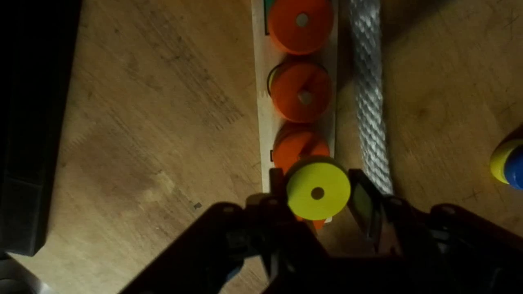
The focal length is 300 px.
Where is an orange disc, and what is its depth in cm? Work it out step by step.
Pixel: (300, 19)
Edges: (268, 27), (331, 27)
Size in the image = 331 - 268 = 63 px
Physical size ≈ 3.6 cm
Distance = focal length · physical size / size in the image = 300 · 3.6 / 63 = 17.1 cm
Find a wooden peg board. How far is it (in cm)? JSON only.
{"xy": [269, 56], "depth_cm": 18.7}
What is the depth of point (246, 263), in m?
0.258
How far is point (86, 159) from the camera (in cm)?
21.8
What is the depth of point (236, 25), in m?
0.194
